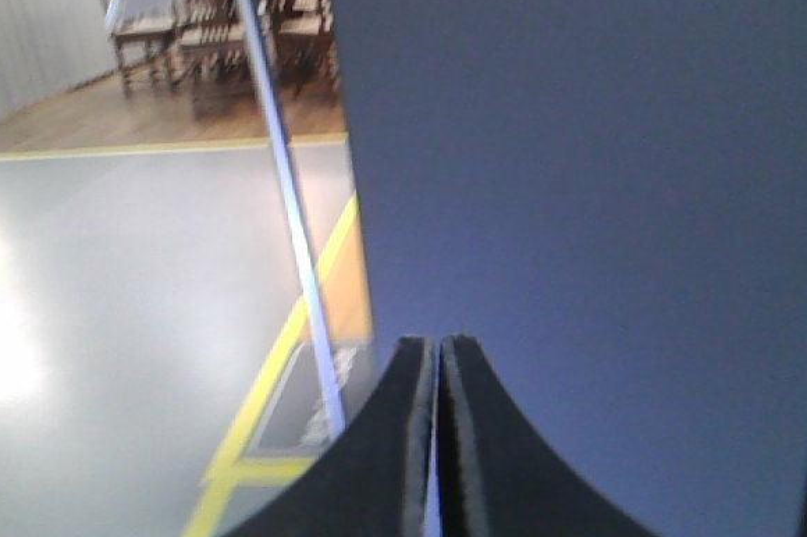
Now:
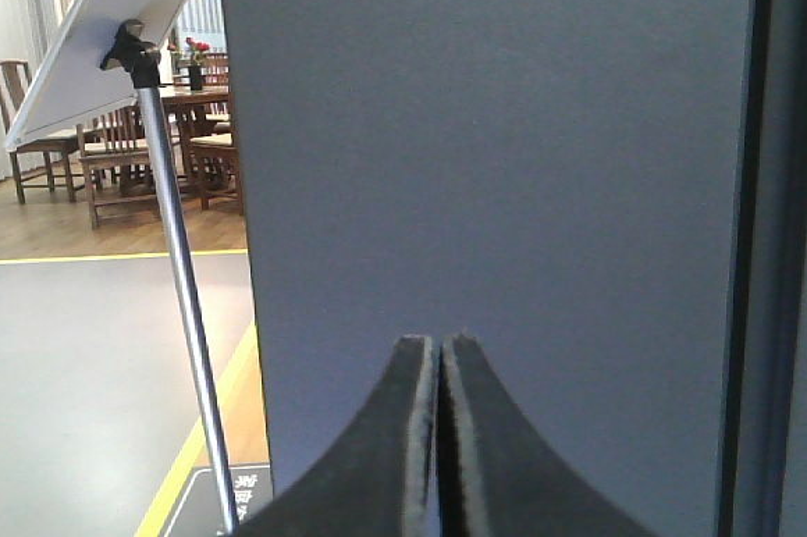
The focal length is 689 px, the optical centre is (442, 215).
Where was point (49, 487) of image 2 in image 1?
[170, 355]
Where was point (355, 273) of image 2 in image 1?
[452, 150]
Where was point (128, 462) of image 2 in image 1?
[239, 335]
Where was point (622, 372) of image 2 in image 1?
[736, 256]
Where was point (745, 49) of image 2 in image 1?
out of view
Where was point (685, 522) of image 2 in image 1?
[793, 410]
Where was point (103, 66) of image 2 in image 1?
out of view
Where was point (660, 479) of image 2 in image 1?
[769, 366]
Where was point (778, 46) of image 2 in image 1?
out of view
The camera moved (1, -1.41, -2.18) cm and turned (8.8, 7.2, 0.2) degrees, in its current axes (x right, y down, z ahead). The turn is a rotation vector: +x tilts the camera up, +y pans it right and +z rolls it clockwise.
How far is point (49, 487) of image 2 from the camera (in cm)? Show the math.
In image 1: (170, 355)
Lens distortion: small
Corrected for the turn = (170, 355) rotated by (-8.8, -7.2, -0.2) degrees = (49, 484)
Parallax in y = 484 - 487 = -3 px, too small to triangulate
Estimated depth ≈ 175.8 cm
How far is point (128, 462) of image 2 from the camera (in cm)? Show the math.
In image 1: (239, 335)
Lens distortion: small
Corrected for the turn = (239, 335) rotated by (-8.8, -7.2, -0.2) degrees = (130, 458)
Parallax in y = 458 - 462 = -4 px, too small to triangulate
Estimated depth ≈ 182.8 cm
